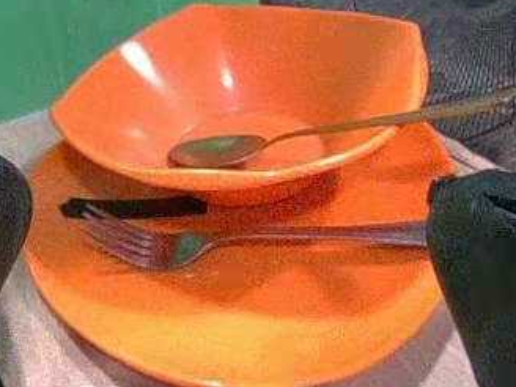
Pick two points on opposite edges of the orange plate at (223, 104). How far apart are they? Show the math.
Actual size ≈ 16.6 cm
Edge pixels: (59, 100), (409, 109)
Size in the image = √((409 − 59)² + (109 − 100)²) = 350 px
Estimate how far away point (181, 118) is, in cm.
36.0
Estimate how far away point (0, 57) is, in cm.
41.9
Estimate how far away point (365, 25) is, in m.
0.341
